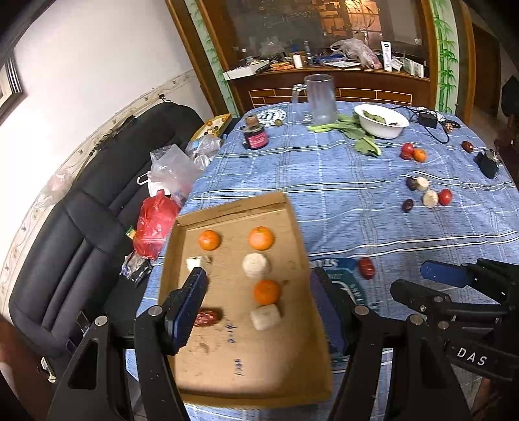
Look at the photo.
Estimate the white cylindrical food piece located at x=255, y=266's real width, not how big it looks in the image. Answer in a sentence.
The true width of the white cylindrical food piece located at x=255, y=266 is 35 millimetres.
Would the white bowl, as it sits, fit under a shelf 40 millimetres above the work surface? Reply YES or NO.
NO.
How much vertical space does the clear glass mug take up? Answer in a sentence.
In this pose, the height of the clear glass mug is 140 millimetres.
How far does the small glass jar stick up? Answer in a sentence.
The small glass jar stands 83 millimetres high.
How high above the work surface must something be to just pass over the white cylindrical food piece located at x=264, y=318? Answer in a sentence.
The top of the white cylindrical food piece located at x=264, y=318 is 32 millimetres above the work surface.
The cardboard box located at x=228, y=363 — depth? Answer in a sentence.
From where the picture was taken, the cardboard box located at x=228, y=363 is about 200 millimetres away.
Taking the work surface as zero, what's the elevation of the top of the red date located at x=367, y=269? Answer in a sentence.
The top of the red date located at x=367, y=269 is 15 millimetres above the work surface.
